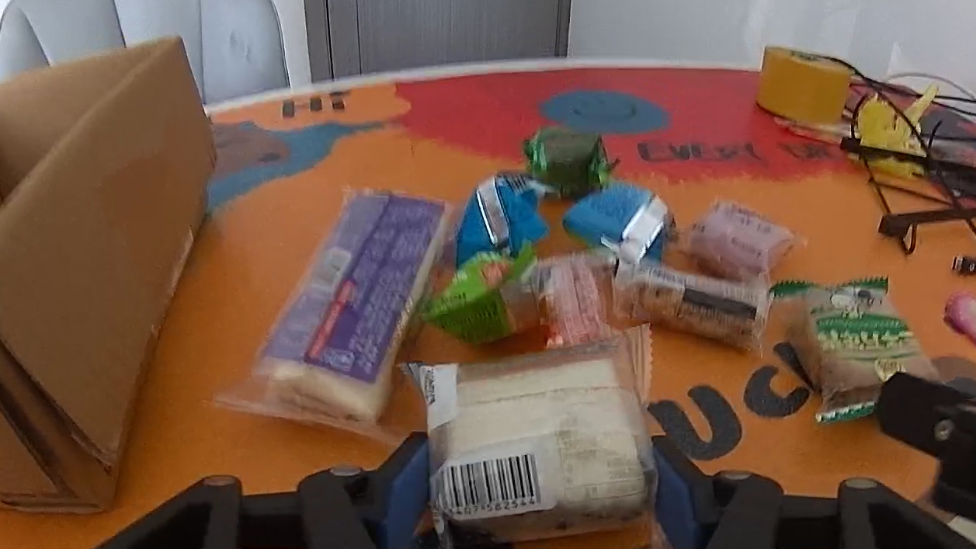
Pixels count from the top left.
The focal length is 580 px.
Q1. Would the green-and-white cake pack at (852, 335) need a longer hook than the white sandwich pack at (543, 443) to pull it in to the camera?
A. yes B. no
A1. A

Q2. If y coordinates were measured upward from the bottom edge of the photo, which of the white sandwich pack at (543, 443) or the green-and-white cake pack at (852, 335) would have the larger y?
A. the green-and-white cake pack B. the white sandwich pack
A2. A

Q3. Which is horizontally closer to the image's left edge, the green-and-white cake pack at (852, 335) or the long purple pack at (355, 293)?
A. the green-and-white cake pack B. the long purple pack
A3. B

